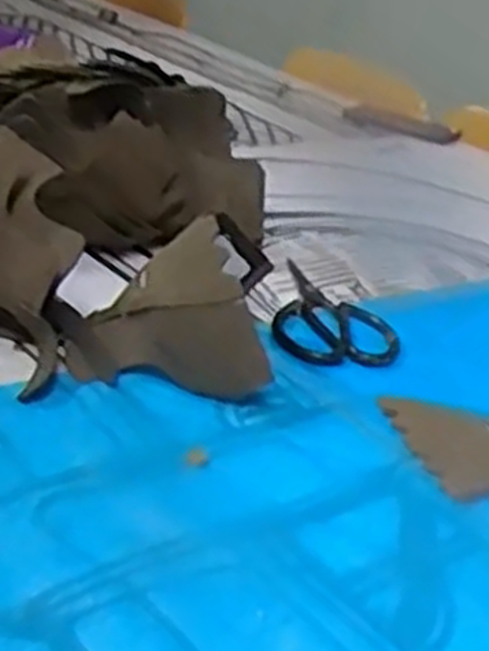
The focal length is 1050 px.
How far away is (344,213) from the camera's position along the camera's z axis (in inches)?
45.28

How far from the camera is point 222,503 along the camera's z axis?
0.604 metres

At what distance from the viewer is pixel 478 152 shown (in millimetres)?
1571

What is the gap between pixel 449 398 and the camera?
0.741 m

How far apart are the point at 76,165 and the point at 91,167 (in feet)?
0.053

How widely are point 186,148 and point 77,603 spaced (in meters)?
0.519

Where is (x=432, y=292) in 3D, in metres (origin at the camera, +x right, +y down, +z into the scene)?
(0.170, -0.030, 0.948)

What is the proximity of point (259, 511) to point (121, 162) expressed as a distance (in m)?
0.397

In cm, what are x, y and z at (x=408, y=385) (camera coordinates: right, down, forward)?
(11.9, 4.4, 75.7)

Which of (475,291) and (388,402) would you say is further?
(475,291)

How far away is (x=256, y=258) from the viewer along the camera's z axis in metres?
0.797

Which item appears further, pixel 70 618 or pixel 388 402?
pixel 388 402

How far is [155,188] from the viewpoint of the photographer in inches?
36.46

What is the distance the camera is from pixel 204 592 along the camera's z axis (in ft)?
1.754

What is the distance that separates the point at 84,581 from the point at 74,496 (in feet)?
0.252

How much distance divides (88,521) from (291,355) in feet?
0.851

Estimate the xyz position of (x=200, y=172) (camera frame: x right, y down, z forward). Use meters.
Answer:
(-0.038, -0.134, 0.938)

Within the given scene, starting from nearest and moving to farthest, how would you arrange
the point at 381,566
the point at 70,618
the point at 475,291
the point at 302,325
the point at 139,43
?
the point at 70,618 → the point at 381,566 → the point at 302,325 → the point at 475,291 → the point at 139,43

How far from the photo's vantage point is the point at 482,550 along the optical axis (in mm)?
596

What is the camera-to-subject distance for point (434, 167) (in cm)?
155.1

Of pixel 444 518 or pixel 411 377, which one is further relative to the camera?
pixel 411 377

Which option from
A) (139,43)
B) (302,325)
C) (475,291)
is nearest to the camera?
(302,325)

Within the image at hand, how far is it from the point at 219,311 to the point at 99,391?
0.099 metres
